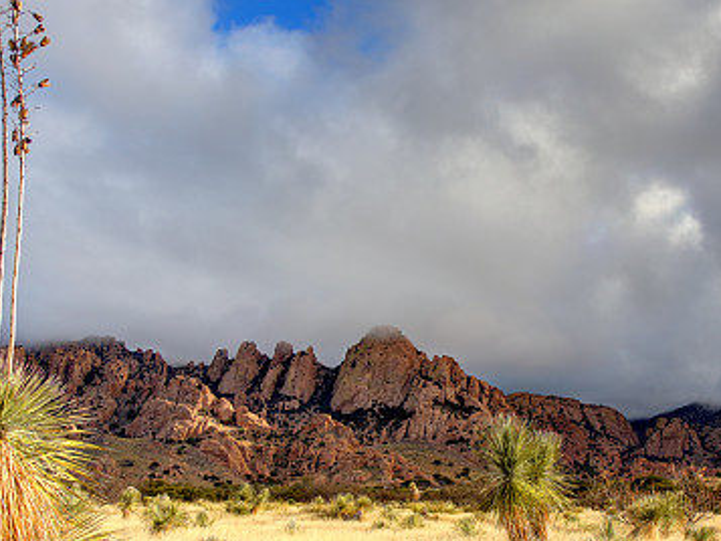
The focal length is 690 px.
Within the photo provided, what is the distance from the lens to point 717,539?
1670 centimetres

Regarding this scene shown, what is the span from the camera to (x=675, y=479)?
3090 cm

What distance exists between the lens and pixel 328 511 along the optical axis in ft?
104

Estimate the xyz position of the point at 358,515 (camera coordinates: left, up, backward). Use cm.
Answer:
(-2, -1131, -3032)

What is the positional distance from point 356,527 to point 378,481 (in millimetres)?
47791

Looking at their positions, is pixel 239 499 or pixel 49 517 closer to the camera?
pixel 49 517

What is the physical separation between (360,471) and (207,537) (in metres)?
62.7

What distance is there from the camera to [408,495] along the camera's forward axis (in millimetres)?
47813

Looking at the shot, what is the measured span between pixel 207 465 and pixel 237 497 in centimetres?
4487

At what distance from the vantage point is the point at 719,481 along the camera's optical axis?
47.6 m

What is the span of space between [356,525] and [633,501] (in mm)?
10261

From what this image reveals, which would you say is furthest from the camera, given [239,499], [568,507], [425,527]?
[239,499]

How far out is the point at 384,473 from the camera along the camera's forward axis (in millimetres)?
76487

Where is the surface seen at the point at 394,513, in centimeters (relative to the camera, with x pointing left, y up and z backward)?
(-163, -1113, -2986)

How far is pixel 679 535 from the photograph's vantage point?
60.8 ft

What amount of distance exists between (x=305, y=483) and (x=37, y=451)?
182ft

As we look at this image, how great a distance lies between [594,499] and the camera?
99.4 feet

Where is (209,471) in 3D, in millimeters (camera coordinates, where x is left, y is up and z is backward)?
(16395, -23344, -79053)

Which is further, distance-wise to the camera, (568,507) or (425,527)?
(425,527)

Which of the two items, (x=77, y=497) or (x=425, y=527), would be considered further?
(x=425, y=527)

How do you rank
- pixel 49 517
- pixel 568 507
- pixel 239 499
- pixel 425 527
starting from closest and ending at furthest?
pixel 49 517 < pixel 568 507 < pixel 425 527 < pixel 239 499

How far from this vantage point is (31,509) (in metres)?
5.65

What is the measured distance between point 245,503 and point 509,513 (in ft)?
73.1
